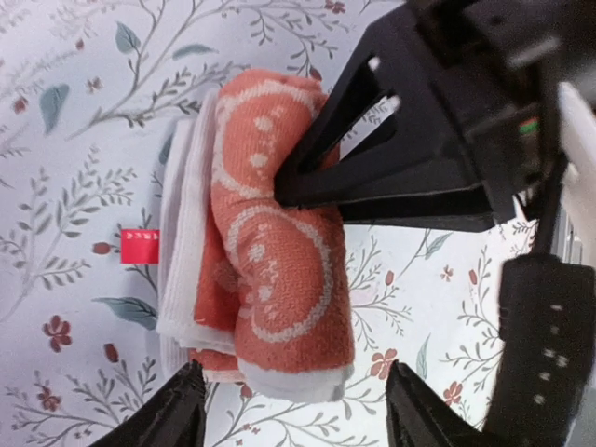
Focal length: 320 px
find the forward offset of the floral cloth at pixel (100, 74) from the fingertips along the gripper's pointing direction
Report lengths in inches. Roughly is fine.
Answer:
4
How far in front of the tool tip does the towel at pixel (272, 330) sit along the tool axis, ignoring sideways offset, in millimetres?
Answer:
12
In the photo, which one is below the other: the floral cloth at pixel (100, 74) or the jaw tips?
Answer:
the jaw tips
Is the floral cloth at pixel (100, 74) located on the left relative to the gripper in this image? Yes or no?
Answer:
yes
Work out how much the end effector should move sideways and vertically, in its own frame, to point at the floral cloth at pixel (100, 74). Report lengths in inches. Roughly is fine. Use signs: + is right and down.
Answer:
(-4, -4)
